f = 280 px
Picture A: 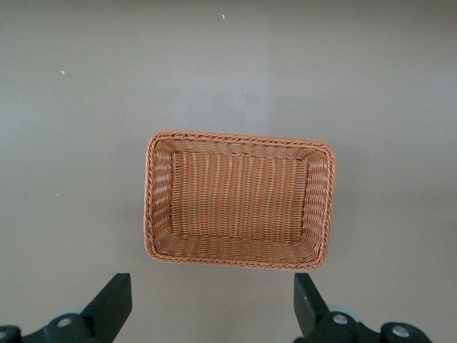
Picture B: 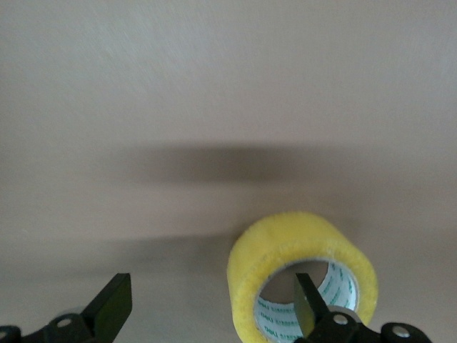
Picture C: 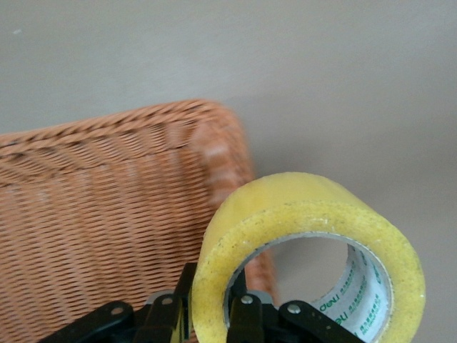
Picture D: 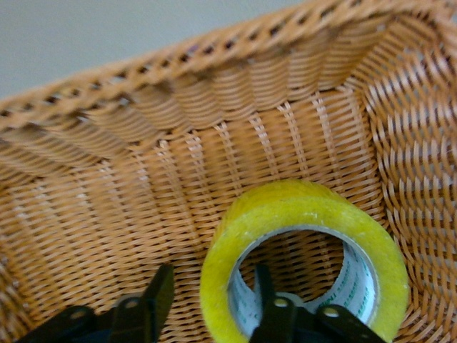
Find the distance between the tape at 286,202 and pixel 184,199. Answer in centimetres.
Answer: 8.0 centimetres
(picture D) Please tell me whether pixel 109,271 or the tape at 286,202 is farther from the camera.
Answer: pixel 109,271
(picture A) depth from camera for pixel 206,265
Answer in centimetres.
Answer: 57.8 centimetres
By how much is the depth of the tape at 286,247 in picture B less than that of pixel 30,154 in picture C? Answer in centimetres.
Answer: 3.1 centimetres
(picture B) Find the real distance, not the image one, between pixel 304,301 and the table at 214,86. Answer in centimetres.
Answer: 14.9 centimetres
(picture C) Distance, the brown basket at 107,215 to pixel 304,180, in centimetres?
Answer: 20.8 centimetres
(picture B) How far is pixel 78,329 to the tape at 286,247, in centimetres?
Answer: 12.3 centimetres
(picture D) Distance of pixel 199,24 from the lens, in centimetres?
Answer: 18.0 centimetres
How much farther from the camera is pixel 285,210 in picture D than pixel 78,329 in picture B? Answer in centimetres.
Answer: 4.0 centimetres
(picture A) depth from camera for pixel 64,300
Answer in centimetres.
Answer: 58.3 centimetres
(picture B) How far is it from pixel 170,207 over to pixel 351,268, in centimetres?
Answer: 14.0 centimetres
